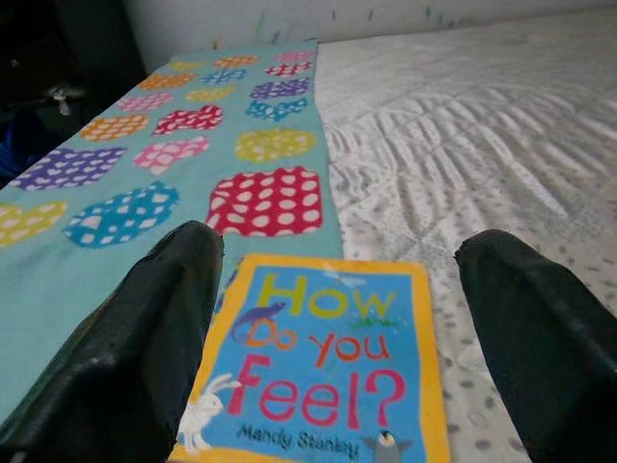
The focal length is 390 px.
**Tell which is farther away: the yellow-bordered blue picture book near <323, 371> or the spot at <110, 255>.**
the spot at <110, 255>

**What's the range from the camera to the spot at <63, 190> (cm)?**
approx. 57.0 cm

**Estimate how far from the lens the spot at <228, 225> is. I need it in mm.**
approx. 439 mm

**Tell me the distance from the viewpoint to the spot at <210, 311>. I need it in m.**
approx. 0.094 m

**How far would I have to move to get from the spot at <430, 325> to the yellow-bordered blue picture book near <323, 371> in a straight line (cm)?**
approx. 9.0 cm

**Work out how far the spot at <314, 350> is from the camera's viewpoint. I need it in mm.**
approx. 283 mm

